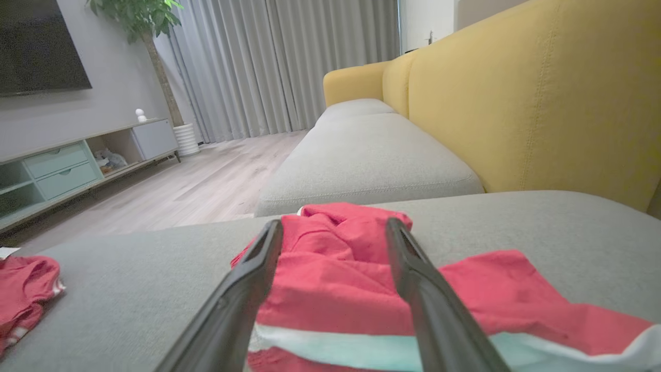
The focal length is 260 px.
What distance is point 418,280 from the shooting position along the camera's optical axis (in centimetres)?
7.5

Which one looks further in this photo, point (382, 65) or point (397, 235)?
point (382, 65)

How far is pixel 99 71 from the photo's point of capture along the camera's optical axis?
227.7 centimetres

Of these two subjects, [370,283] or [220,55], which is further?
[220,55]

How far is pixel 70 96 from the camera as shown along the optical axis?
2021mm

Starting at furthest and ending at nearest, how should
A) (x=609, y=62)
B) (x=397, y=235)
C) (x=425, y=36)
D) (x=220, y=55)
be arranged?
(x=220, y=55) → (x=425, y=36) → (x=609, y=62) → (x=397, y=235)

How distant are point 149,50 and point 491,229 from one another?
3.596 metres

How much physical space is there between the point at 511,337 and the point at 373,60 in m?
3.558

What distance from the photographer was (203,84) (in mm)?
3386

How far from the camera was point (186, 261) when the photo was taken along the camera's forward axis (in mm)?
335

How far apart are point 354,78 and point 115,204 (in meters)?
2.298

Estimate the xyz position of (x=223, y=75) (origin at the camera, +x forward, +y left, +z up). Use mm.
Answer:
(3319, 1407, 1725)

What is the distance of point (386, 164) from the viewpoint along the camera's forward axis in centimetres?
64.4

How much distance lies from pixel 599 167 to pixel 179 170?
9.255 feet

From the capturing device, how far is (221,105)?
3.483 m

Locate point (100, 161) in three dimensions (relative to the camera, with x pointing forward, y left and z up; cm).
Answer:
(205.5, 190.9, 37.3)

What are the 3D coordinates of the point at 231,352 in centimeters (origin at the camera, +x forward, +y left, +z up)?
(6.1, 2.4, -3.5)

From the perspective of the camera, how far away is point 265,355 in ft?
0.557

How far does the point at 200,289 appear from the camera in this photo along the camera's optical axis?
277 mm

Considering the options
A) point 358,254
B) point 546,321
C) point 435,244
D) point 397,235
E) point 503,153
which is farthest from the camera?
point 503,153

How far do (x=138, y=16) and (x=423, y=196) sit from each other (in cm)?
342.7

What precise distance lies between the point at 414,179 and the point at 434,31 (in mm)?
1752

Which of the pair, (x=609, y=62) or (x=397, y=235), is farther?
(x=609, y=62)
